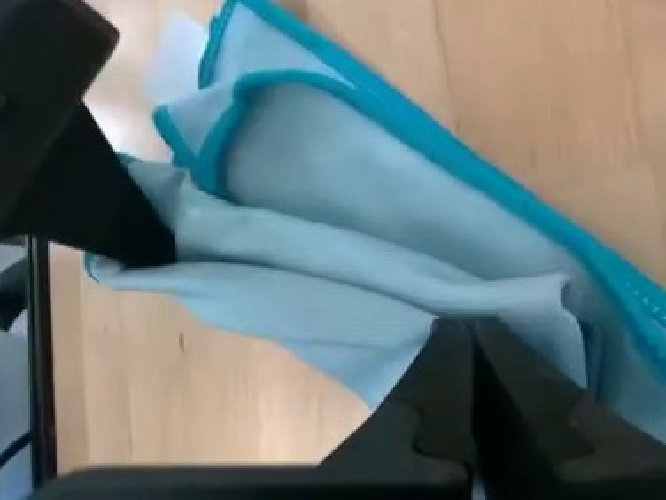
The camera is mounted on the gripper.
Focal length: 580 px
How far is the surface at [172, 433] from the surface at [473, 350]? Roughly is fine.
Roughly 7 in.
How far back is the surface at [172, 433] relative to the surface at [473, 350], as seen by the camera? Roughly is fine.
Roughly 6 in.
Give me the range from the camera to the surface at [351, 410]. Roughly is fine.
Roughly 6 in.
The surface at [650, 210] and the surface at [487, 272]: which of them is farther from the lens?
The surface at [487, 272].
